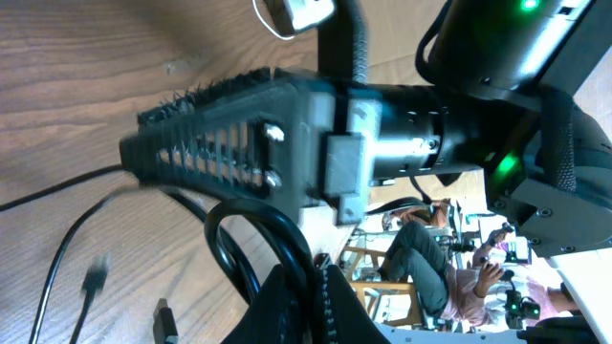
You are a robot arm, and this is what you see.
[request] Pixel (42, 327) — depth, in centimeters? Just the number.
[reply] 26.3
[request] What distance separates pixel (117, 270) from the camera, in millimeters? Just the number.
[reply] 319
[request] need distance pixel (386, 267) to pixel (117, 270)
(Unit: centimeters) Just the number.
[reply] 185.7
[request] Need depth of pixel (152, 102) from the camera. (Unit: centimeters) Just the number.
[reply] 37.3
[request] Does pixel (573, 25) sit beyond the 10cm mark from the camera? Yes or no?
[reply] yes
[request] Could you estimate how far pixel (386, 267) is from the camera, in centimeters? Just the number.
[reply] 196.7
